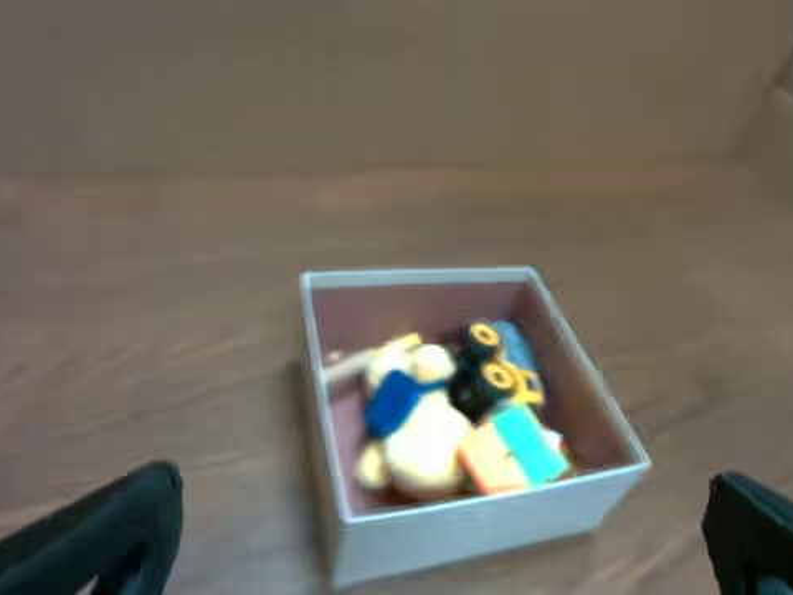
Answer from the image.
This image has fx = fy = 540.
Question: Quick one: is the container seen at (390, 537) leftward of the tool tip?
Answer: yes

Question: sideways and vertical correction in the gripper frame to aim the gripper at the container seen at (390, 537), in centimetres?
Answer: Go 3.0 cm left and 17.3 cm down.

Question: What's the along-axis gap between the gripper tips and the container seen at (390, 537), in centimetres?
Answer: The container seen at (390, 537) is 13.4 cm ahead.

